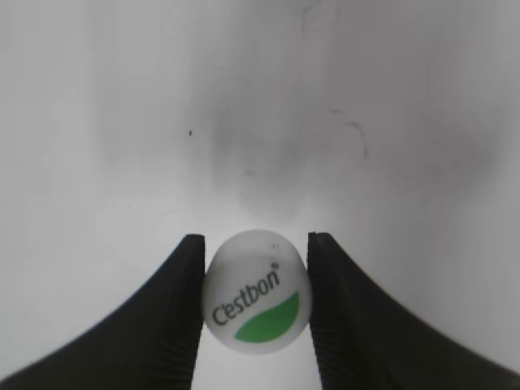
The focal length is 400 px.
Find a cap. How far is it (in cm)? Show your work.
Position in the image: (256, 303)
Edges: (257, 229), (257, 354)
Size in the image = 354 − 229 = 125 px
Physical size ≈ 3.3 cm
Distance = focal length × physical size ÷ size in the image = 400 × 3.3 ÷ 125 = 10.6 cm
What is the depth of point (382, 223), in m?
0.145
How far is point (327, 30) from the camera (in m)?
0.124
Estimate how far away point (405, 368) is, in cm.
5.9
